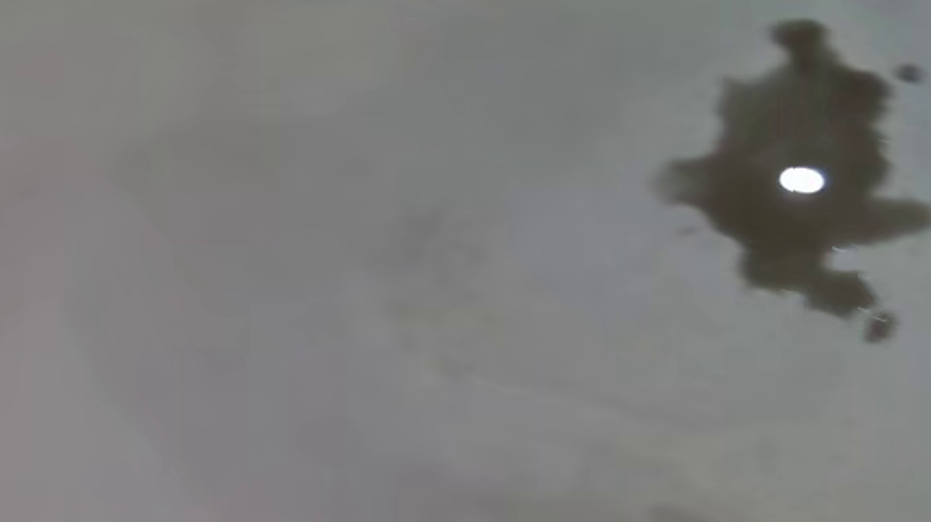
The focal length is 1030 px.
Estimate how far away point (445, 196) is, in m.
0.39
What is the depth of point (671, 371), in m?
0.34
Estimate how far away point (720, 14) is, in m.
0.39
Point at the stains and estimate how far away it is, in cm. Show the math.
Pixel: (797, 182)
Edges: (746, 279), (877, 129)
Apparent size = √((877 - 746)² + (279 - 129)²) = 199 px
Physical size ≈ 7.2 cm
Depth = focal length × physical size / apparent size = 1030 × 7.2 / 199 = 37.3 cm
